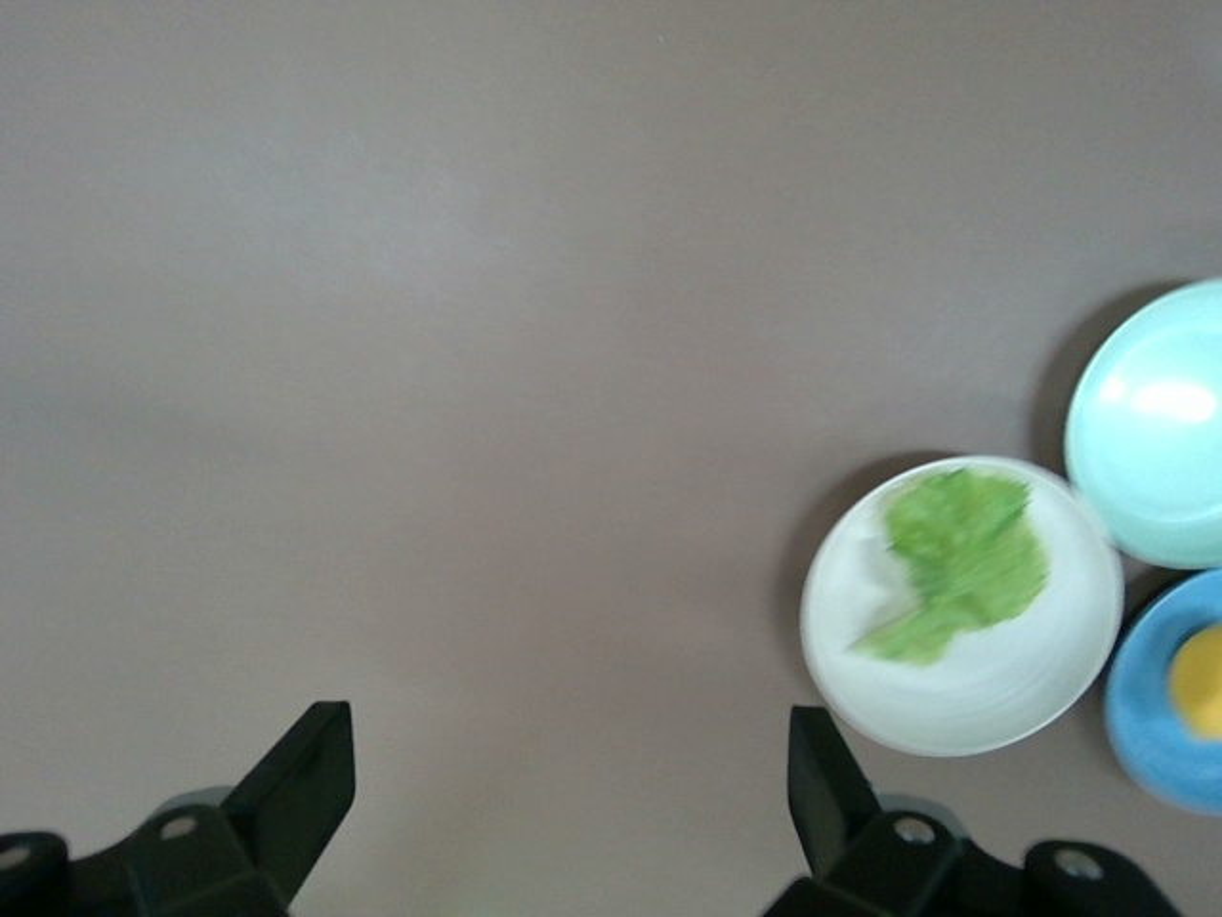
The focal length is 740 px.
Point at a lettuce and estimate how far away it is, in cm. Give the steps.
Pixel: (974, 558)
Endpoints: (940, 658), (982, 474)
Size in pixels = √((982 - 940)² + (658 - 474)²) = 189 px
Actual size ≈ 14.4 cm
Distance = focal length · actual size / size in pixels = 740 · 14.4 / 189 = 56.4 cm
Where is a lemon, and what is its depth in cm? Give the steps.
Pixel: (1194, 679)
Endpoints: (1195, 635), (1195, 734)
Size in pixels = 734 - 635 = 99 px
Actual size ≈ 6.9 cm
Distance = focal length · actual size / size in pixels = 740 · 6.9 / 99 = 51.6 cm
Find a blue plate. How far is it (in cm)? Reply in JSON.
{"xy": [1177, 765], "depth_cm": 55.3}
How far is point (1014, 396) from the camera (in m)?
0.532
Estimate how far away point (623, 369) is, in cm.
53.4
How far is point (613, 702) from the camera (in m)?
0.581
